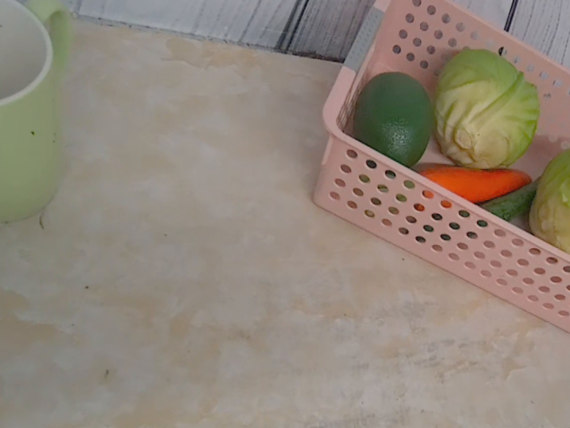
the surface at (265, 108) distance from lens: 46.0 centimeters
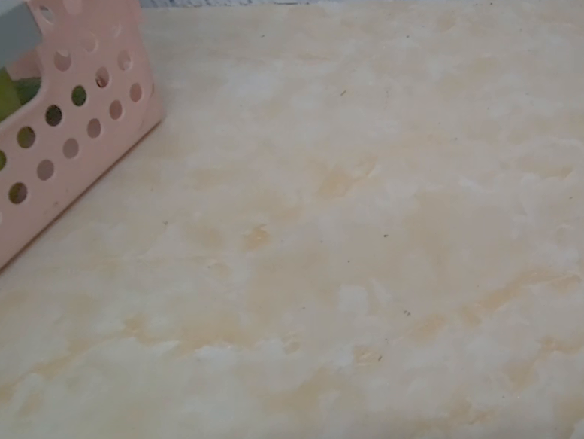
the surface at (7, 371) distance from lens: 20.1 centimeters
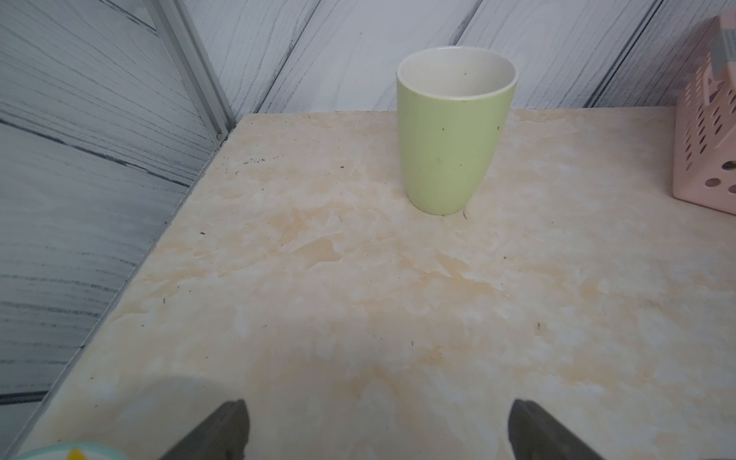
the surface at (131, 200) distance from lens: 28.8 centimeters
